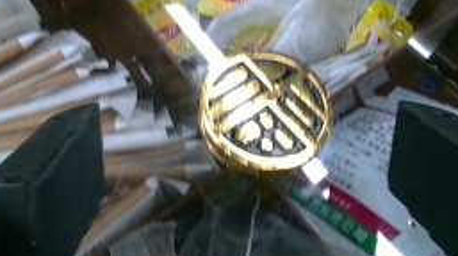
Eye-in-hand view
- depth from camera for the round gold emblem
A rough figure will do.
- 94 mm from the camera.
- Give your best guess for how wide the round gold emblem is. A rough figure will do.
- I'd put it at 32 mm.
